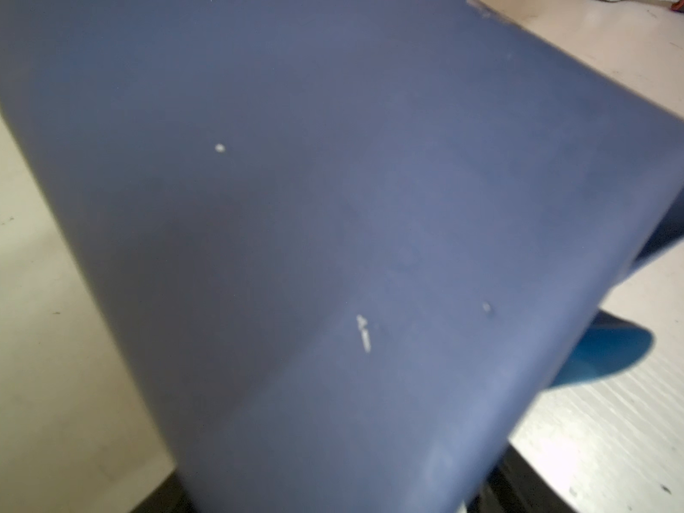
Let me know whether the point at (234, 187) is farther from the camera than 3 cm.
=> Yes.
What's the distance to the point at (532, 445) from the camera position?
=> I'd estimate 10.7 cm.
Does the gap between the lens and the point at (158, 40) exceed 4 cm?
=> Yes.
